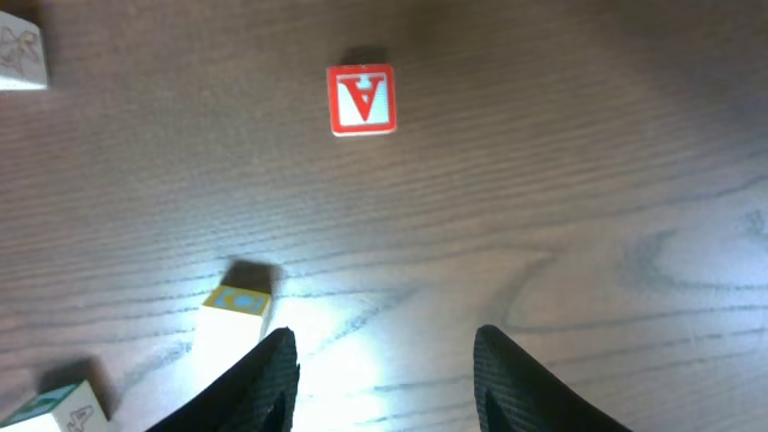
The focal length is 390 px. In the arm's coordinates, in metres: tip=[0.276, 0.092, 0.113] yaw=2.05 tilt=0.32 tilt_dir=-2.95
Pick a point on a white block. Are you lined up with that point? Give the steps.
White block: pixel (22, 60)
Where the gripper would land: (360, 248)
Error right in the image ≈ -0.154 m
Error up in the image ≈ 0.094 m
Image right, in the arm's axes = (cos(yaw), sin(yaw)) = (cos(2.05), sin(2.05)) = (-0.461, 0.887)
Image up, in the arm's axes = (-sin(yaw), cos(yaw)) = (-0.887, -0.461)
Move = error right × image right + error up × image up = -0.154 × (-0.461, 0.887) + 0.094 × (-0.887, -0.461) = (-0.012, -0.180) m
Target = tip + move = (0.276, 0.092) + (-0.012, -0.180) = (0.264, -0.088) m
Distance to move = √((-0.012)² + (-0.180)²) = 0.180 m
Lined up (within 0.02 m)? 0.180 ≥ 0.02, so no
